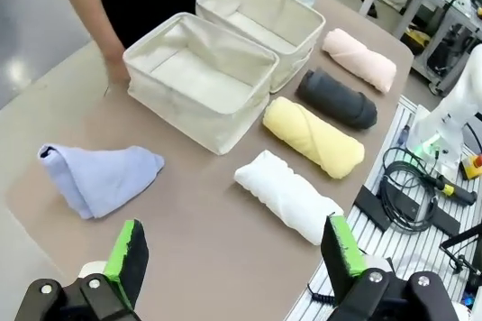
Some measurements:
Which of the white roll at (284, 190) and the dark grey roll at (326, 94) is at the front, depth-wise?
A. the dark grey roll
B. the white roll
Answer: B
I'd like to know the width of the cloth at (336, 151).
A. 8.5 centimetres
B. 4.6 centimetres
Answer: A
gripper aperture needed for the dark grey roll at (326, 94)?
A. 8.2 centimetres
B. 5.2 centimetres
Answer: A
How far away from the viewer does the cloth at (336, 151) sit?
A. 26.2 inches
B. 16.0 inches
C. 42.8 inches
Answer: A
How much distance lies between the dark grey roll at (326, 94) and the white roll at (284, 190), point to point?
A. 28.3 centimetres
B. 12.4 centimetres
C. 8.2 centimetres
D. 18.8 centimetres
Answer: A
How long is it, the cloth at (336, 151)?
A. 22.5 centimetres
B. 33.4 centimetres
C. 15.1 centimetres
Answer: A
